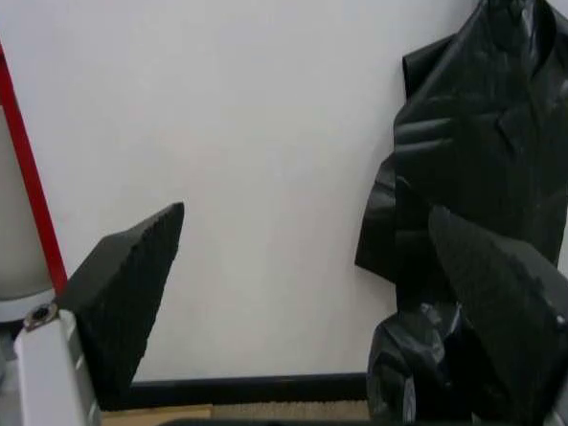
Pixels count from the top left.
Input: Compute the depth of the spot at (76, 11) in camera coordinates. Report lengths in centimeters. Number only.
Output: 47
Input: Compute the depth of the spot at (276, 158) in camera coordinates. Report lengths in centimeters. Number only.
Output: 54
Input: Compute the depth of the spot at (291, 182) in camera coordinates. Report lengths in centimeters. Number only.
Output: 55
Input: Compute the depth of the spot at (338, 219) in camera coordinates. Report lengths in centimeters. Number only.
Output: 57
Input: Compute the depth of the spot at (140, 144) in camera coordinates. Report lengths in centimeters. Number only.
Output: 52
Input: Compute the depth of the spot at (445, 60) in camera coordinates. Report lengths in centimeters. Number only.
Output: 45
